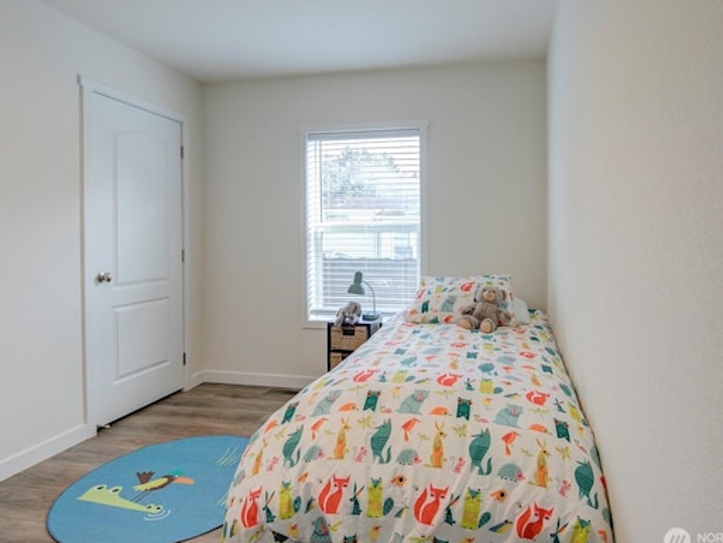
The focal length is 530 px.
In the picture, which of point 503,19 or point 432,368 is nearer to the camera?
point 432,368

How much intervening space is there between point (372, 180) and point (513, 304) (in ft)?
5.02

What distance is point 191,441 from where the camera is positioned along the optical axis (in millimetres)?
3090

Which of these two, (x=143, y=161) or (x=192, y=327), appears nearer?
(x=143, y=161)

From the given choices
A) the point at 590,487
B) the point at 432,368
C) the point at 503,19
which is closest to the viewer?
the point at 590,487

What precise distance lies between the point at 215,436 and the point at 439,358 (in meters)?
1.73

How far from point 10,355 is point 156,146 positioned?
1754 mm

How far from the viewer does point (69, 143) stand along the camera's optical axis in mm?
2991

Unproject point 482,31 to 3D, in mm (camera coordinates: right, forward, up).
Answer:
(744, 3279, 1481)

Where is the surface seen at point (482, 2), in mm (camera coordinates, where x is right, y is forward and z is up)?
(652, 2869, 1458)

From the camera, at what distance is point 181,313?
13.6 ft

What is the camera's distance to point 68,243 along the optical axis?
3.01 meters

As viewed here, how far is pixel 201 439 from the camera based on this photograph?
10.3 ft

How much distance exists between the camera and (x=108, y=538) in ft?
6.85

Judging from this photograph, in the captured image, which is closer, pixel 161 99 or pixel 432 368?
pixel 432 368

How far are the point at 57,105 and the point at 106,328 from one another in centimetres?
137

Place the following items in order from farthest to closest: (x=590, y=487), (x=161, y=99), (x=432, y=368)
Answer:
(x=161, y=99), (x=432, y=368), (x=590, y=487)

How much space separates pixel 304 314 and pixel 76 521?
2.27 metres

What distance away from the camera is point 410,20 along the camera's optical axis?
3.09 m

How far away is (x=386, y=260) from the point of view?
4.11 metres

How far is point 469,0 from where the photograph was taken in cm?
285

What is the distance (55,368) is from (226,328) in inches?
62.3

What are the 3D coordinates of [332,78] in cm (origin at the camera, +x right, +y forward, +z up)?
(-23, 409, 150)
